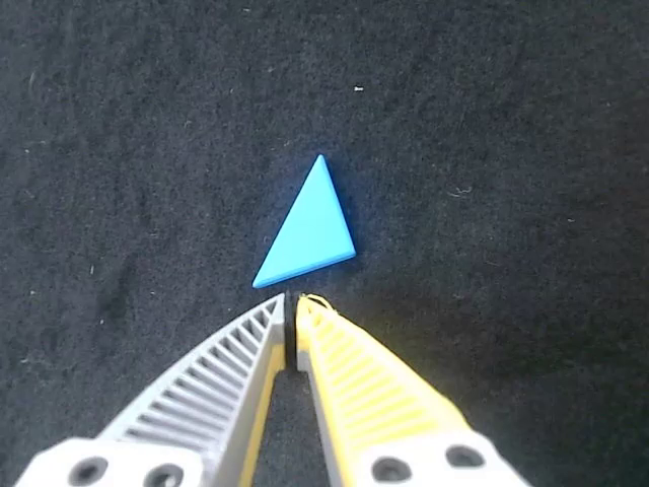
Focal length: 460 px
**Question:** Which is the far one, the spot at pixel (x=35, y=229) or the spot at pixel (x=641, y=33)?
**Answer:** The spot at pixel (x=35, y=229).

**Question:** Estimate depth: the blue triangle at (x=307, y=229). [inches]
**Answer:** 5.5 inches.

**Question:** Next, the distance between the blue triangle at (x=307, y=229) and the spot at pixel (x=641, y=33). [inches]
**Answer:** 4.7 inches.

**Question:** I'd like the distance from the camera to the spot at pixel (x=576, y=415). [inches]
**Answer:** 5.0 inches.

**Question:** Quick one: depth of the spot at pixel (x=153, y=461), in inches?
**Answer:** 2.8 inches.

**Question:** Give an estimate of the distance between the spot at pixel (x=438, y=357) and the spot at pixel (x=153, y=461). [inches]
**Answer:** 3.5 inches.

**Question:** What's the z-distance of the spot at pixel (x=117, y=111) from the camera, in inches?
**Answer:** 6.7 inches.

